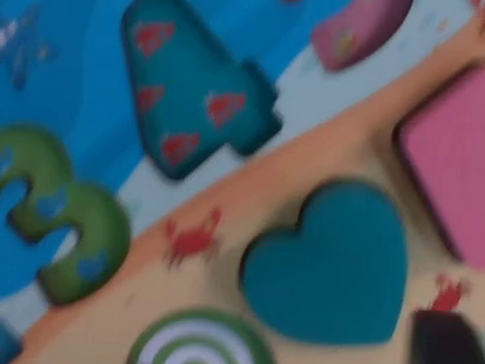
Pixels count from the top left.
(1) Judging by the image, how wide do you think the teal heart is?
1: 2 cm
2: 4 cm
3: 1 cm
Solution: 2
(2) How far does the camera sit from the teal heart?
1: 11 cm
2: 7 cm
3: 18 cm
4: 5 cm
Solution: 3
